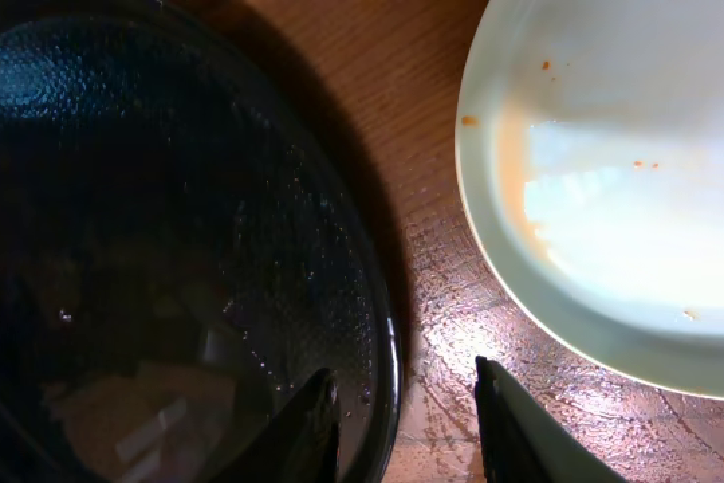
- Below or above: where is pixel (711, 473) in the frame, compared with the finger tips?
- Pixel (711, 473) appears below the finger tips in the frame.
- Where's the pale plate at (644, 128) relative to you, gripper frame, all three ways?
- Looks like 9.1cm right, 4.2cm up and 9.2cm forward.
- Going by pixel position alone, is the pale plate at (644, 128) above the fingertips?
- Yes.
